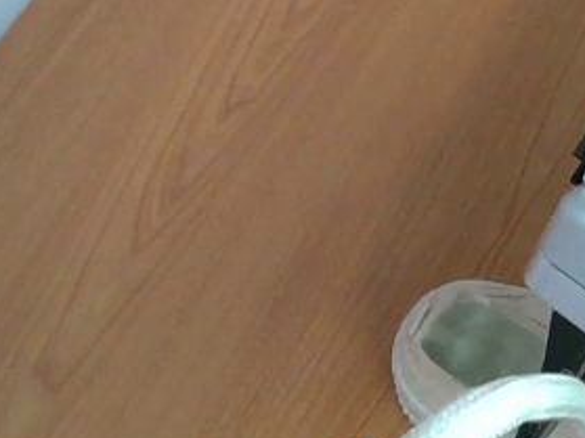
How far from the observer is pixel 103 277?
0.490m

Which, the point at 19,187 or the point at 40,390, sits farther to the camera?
the point at 19,187

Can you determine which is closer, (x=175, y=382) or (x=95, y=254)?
(x=175, y=382)

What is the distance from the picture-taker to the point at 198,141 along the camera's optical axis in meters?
0.510

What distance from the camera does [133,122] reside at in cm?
53.1

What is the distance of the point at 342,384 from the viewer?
422 millimetres

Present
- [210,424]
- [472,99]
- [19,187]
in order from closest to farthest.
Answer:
[210,424] < [472,99] < [19,187]

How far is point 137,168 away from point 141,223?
0.038 meters

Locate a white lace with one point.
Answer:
(485, 432)

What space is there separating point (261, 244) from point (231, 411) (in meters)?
0.094

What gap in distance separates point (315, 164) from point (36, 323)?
18.5 centimetres

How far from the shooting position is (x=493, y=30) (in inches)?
18.93

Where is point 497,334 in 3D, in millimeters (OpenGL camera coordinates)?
(86, -48, -335)

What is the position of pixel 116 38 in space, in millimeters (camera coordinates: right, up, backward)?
(-117, 122, -565)

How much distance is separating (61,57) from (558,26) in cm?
32.9

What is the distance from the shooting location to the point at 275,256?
1.520ft

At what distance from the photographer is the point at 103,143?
1.742ft

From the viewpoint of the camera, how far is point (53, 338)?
484 mm
